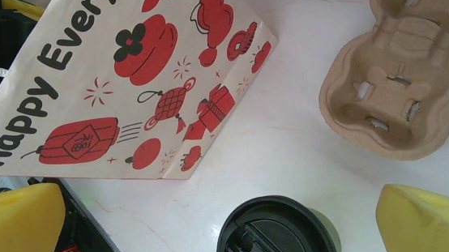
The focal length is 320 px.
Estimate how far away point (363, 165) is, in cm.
31.2
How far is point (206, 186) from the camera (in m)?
0.389
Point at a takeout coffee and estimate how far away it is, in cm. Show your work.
Location: (279, 245)
Edge pixels: (218, 238), (331, 238)
Size in pixels = 331 - 218 = 113 px
Actual size ≈ 8.0 cm
Distance = focal length × actual size / size in pixels = 320 × 8.0 / 113 = 22.7 cm
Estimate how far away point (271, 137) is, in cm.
36.6
